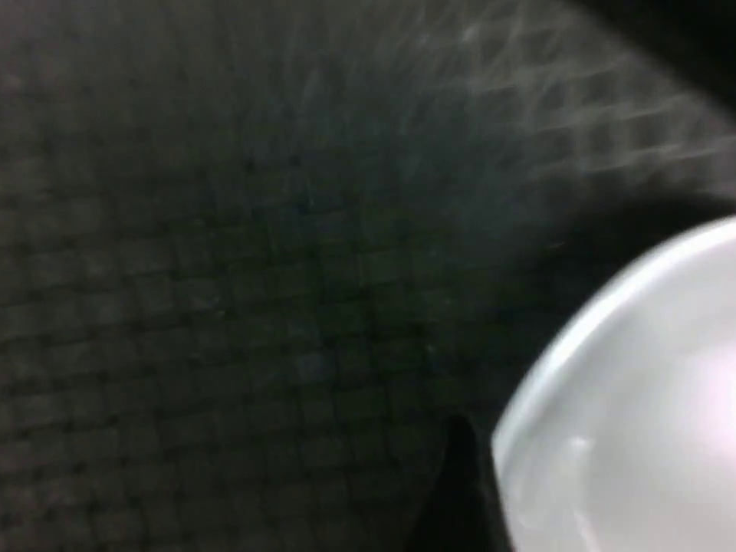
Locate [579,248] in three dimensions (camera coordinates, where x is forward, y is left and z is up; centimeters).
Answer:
(13.7, -4.2, 0.5)

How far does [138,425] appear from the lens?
0.476 feet

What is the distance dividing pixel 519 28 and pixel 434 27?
0.052ft

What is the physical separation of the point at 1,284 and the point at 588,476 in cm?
12.9

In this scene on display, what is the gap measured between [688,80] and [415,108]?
2.04 inches

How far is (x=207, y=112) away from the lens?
0.131 metres

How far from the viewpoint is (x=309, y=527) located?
0.485 ft

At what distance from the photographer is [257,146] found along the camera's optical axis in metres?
0.133

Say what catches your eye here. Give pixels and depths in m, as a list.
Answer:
- tray (194, 269): 0.138 m
- dish (693, 369): 0.149 m

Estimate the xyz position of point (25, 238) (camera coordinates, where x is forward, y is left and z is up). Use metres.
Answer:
(0.137, 0.067, 0.007)

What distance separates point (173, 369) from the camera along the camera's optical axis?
0.142 m

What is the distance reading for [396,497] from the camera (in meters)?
0.147

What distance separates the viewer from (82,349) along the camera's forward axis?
14.2cm

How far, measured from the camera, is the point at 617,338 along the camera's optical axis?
14.2cm

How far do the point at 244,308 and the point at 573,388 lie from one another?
0.229 ft
